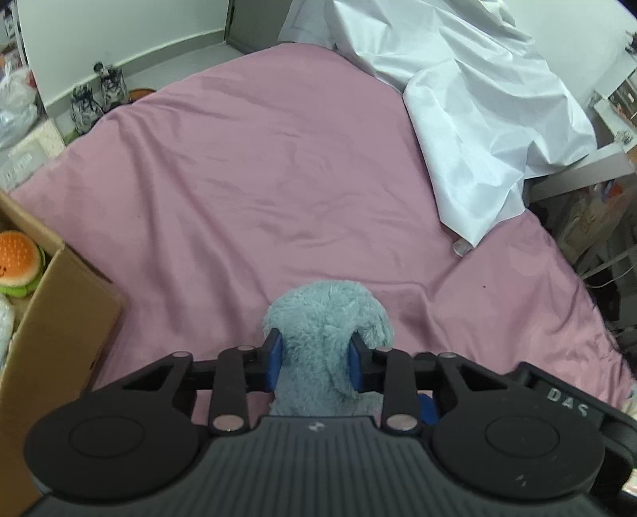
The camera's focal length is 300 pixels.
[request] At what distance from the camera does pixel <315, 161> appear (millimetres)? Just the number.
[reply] 275
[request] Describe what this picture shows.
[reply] A black gripper with blue-tipped fingers is around a fluffy object over a bed, with fabric bunched at the far side and a cardboard box at the left.
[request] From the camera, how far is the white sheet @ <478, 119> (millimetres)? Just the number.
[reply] 394
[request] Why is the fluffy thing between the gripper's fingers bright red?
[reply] It isn't red; the fluffy thing between the fingers is a pale blue-green.
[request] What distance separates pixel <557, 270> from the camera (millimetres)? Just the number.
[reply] 303
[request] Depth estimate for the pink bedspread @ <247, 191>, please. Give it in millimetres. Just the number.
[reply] 243
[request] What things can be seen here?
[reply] Gripper, fluffy object, pink bedding, shiny white fabric, cardboard box, toy burger, shoes
